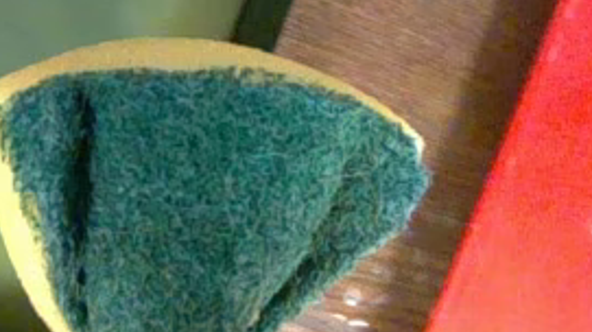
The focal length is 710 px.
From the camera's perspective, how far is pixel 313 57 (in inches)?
10.51

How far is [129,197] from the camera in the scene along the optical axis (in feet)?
0.235

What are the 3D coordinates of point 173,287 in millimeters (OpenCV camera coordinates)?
(-13, 12, 72)

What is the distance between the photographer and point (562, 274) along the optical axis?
30.0 cm

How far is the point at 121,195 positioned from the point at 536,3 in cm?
25.7

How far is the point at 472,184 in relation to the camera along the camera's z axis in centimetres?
29.0

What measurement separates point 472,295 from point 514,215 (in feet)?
0.115

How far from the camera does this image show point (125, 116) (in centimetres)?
7.2

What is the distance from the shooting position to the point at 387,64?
0.276 m

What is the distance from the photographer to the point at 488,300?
290 mm

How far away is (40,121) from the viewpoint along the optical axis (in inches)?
2.75

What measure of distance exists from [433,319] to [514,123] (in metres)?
0.077

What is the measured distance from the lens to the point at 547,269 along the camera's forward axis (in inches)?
11.72

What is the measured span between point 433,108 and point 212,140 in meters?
0.220

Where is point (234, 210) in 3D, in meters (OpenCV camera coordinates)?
(-0.007, 0.005, 0.073)

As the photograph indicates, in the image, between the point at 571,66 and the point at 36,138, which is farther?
the point at 571,66

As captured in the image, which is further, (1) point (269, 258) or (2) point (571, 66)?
(2) point (571, 66)

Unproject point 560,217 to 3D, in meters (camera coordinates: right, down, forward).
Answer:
(0.100, 0.019, 0.298)

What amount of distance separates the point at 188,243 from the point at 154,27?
185 millimetres

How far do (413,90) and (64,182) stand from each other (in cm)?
22.1
